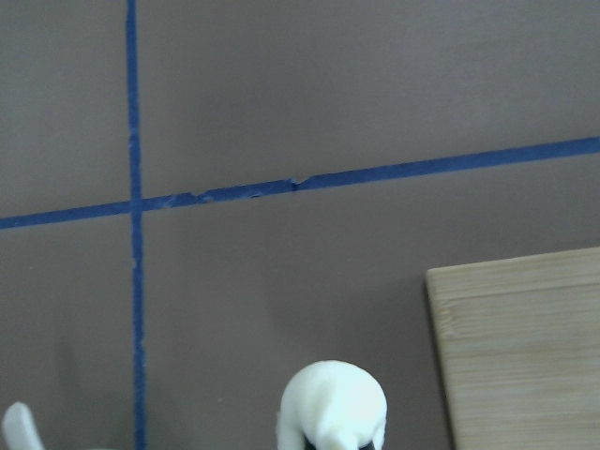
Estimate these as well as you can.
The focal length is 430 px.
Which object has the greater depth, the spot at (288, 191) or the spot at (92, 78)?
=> spot at (92, 78)
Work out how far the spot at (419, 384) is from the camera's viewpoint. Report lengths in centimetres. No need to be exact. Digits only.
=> 27
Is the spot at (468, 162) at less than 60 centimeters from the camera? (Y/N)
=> Y
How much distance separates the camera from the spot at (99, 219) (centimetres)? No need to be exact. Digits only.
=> 35
